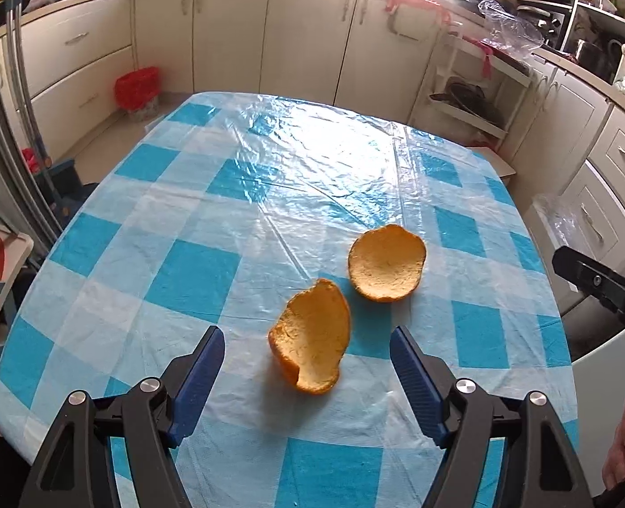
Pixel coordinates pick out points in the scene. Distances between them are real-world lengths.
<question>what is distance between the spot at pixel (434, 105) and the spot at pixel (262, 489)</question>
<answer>1.157 m</answer>
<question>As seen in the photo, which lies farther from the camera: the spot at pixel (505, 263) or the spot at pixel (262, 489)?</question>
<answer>the spot at pixel (505, 263)</answer>
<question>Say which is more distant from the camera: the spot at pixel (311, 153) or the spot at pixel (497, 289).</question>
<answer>the spot at pixel (311, 153)</answer>
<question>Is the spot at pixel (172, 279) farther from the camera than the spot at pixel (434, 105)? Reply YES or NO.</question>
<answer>NO</answer>
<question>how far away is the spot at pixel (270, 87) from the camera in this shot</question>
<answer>1.156 m</answer>
